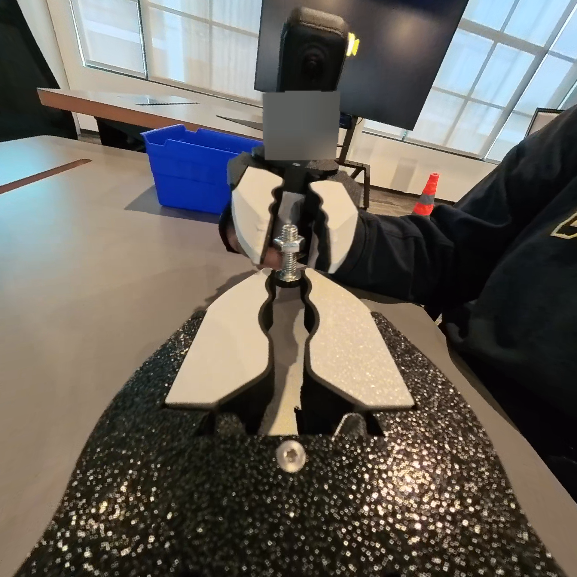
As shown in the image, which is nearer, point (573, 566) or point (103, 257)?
point (573, 566)

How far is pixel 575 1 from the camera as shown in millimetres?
2862

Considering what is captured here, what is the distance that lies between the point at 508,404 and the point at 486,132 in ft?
16.875

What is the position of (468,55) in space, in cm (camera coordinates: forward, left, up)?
(314.8, -234.7, 302.7)

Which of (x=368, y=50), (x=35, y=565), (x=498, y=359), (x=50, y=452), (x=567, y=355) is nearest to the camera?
(x=35, y=565)

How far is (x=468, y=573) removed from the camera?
0.037 meters

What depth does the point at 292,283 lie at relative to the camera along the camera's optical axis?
0.123 meters

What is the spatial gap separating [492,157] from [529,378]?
534.9 centimetres

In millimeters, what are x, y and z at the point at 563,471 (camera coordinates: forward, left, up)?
(177, -202, -134)

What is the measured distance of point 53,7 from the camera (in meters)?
2.654

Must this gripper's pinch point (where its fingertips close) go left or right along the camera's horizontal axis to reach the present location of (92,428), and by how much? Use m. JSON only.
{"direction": "left", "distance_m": 0.118}

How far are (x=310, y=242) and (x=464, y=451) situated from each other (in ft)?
0.502

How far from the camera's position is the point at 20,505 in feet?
0.380

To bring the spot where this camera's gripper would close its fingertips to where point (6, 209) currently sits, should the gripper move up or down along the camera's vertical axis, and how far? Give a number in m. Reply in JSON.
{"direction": "up", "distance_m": 0.093}

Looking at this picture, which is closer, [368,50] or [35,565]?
[35,565]

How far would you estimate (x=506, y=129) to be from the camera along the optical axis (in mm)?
3679

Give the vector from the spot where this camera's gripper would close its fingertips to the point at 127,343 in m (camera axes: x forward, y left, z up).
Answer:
(0.051, 0.130, -0.053)

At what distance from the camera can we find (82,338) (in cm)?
19.1

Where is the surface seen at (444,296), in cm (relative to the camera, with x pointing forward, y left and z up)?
(32.8, -21.1, -1.1)

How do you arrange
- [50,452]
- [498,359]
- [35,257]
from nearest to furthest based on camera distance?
[50,452] < [498,359] < [35,257]

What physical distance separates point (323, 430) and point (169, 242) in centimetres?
29.3

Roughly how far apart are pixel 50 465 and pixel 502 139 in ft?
18.230

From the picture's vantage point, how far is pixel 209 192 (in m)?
0.399

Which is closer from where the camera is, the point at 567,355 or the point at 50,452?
the point at 50,452

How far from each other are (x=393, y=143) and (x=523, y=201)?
417.5 centimetres

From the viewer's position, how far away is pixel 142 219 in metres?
0.363

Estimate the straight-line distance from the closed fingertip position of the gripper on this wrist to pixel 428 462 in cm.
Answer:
10.8
